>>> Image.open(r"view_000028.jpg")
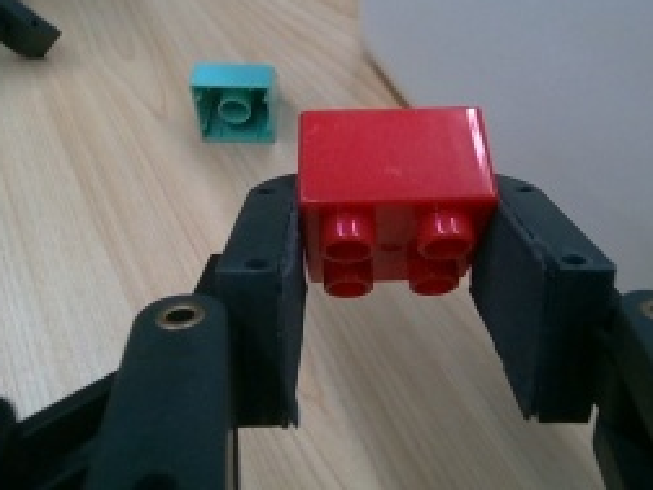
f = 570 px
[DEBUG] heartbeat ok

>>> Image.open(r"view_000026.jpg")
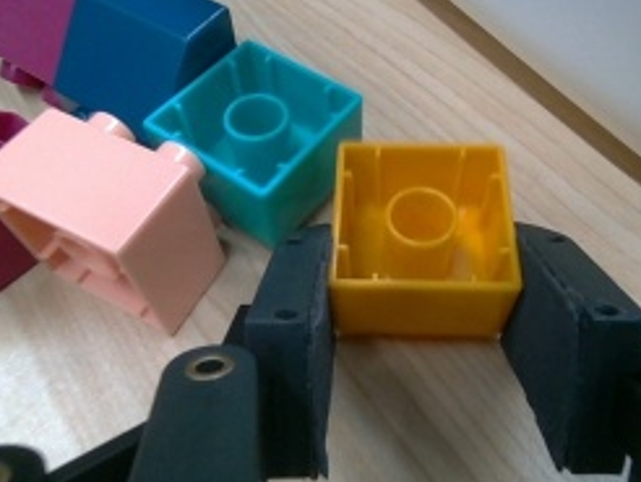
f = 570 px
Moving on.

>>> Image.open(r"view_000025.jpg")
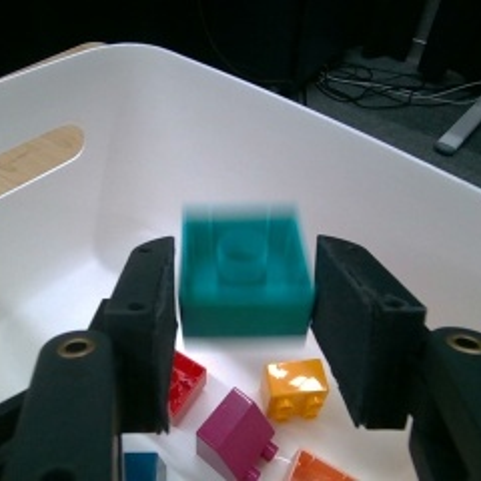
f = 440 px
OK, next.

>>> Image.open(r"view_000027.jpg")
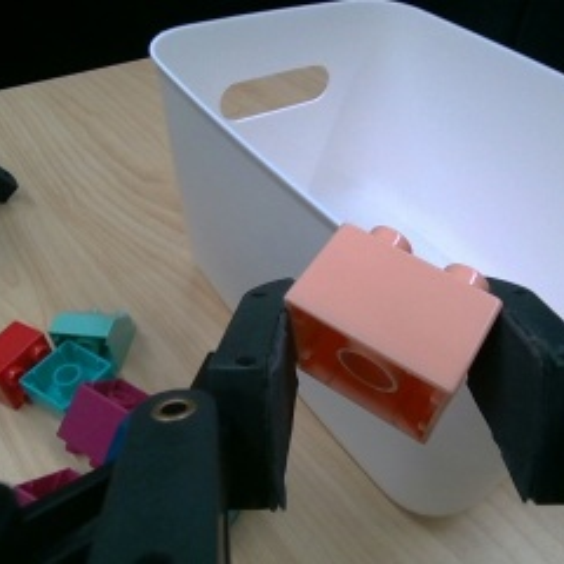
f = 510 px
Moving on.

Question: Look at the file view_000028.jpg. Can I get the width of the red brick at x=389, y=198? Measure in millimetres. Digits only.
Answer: 31

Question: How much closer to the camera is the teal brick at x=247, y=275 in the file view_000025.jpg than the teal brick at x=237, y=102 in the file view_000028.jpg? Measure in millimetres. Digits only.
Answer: 143

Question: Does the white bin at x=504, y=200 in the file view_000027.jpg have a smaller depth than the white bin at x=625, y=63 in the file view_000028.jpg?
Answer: No

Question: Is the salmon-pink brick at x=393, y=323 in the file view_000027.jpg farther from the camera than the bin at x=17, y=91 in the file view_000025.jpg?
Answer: No

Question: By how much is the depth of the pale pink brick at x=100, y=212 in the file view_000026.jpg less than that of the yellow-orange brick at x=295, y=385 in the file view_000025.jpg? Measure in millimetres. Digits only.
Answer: 136

